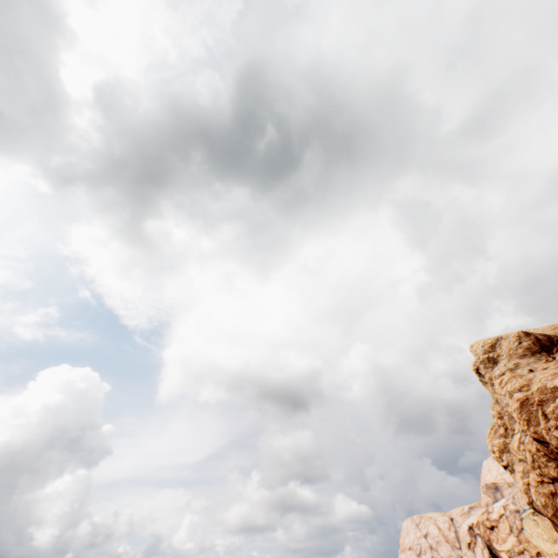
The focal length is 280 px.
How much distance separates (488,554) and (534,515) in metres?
29.7

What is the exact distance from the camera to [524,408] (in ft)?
79.9

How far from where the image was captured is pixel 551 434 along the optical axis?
22359mm

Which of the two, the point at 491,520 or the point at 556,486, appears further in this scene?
the point at 491,520

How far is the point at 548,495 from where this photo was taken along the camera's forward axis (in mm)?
22875

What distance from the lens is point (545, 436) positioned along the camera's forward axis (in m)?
22.8

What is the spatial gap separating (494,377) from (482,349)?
4.16 metres

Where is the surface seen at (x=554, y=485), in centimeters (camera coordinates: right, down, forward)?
(2229, 1671, 2261)

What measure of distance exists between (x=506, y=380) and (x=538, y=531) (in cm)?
6106

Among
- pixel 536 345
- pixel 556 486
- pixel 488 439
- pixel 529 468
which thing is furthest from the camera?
pixel 536 345

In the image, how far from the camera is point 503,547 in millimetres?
73188

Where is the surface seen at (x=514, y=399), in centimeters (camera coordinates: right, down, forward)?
(2124, 1087, 2512)

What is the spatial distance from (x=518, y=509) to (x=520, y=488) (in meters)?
78.4

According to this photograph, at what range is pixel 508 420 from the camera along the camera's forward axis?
2858cm

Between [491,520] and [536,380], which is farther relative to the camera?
[491,520]

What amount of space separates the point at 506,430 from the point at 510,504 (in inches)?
3147

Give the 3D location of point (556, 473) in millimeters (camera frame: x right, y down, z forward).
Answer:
(22270, 15628, 22375)

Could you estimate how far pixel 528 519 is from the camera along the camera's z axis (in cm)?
6269

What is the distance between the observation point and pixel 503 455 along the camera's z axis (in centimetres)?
2842

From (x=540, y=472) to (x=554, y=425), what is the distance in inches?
176

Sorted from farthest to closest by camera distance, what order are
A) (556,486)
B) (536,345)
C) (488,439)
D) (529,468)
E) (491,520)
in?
(491,520)
(536,345)
(488,439)
(529,468)
(556,486)

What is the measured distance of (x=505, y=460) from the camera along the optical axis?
2825cm
